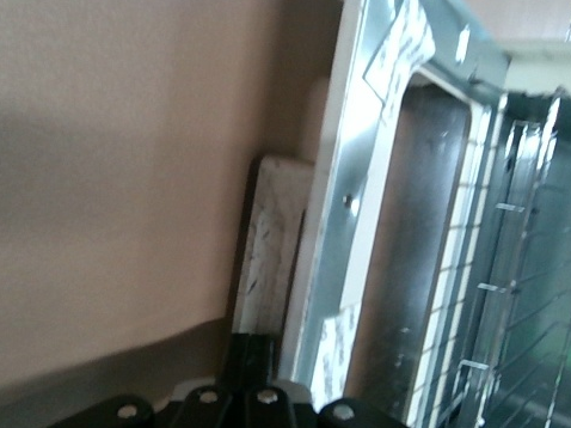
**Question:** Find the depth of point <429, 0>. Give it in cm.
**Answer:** Looks like 16.2 cm.

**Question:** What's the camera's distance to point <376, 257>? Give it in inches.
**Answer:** Roughly 9.7 in from the viewpoint.

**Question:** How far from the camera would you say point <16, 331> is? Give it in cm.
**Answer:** Around 11.3 cm.

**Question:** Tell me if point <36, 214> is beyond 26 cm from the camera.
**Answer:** no

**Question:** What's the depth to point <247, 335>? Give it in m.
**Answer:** 0.149 m, roughly.

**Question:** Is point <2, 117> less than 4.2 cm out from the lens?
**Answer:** no

